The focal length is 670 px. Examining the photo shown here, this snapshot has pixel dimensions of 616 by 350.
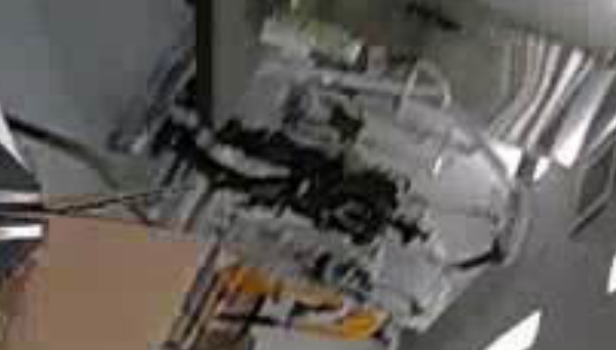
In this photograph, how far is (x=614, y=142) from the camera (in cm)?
534.8

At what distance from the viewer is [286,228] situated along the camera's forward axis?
16.970ft

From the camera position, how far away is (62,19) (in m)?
2.169

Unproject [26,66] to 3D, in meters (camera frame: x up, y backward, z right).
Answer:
(0.337, -2.082, -0.877)

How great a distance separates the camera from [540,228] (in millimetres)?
6310

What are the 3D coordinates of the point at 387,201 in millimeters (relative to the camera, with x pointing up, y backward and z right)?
(-119, -2944, 353)

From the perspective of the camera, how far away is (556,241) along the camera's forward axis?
5.779m

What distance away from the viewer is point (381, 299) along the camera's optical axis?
420.2 cm

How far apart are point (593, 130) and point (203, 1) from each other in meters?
5.623

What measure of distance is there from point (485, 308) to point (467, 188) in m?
1.696

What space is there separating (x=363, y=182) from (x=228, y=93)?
5.743 feet

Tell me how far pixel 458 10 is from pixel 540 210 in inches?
115.93

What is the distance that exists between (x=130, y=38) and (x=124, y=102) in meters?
0.274

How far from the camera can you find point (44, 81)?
7.215ft

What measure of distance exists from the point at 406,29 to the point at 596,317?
2298mm

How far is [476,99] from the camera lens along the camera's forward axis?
16.461 feet

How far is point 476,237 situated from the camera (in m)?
6.611

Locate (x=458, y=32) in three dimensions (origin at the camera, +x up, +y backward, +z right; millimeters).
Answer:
(939, -4455, 995)
